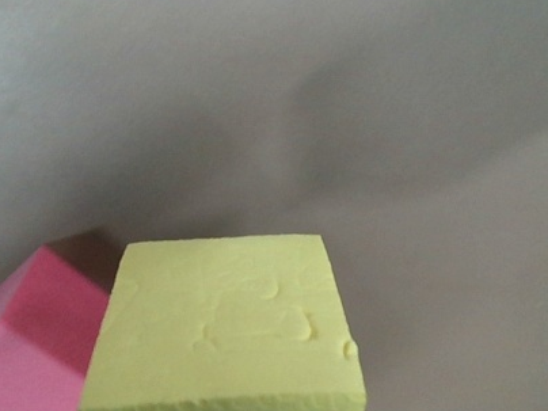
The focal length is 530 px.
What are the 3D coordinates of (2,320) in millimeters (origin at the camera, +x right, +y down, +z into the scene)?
(-111, 47, 212)

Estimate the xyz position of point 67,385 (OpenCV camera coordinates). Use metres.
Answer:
(-0.091, 0.079, 0.228)

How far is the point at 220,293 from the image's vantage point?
136 millimetres

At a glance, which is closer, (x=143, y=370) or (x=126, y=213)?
(x=143, y=370)

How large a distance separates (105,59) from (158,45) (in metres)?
0.024

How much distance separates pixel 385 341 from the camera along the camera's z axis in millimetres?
310

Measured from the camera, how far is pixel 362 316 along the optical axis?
30.0 centimetres

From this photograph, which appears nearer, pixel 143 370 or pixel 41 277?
pixel 143 370

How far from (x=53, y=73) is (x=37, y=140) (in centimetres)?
3.3

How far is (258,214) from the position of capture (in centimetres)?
26.5

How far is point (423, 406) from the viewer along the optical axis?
0.338m

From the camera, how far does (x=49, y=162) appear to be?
247 millimetres

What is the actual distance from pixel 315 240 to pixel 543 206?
0.170 meters

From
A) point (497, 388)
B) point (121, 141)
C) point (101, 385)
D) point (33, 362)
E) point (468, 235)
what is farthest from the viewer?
point (497, 388)

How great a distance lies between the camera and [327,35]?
8.90 inches

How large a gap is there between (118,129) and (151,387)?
15.8 cm

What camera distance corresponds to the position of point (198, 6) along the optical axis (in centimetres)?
21.8

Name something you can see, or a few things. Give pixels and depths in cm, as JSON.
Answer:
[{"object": "yellow foam cube", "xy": [224, 362], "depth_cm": 11.5}]
